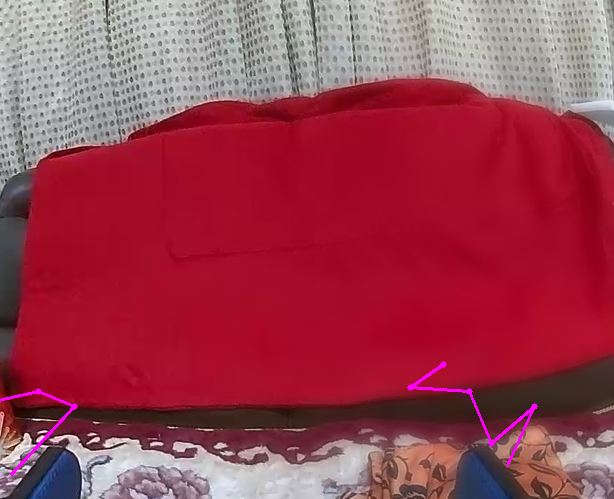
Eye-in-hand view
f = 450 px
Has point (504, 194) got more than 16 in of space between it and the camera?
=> yes
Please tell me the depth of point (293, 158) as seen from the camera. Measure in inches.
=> about 30.8 in
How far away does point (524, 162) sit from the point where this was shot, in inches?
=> about 28.2 in
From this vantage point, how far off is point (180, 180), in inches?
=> about 31.2 in
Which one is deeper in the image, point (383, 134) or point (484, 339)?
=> point (383, 134)
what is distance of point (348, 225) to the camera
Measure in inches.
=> about 28.6 in
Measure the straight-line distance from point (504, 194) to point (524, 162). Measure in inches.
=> about 3.2 in
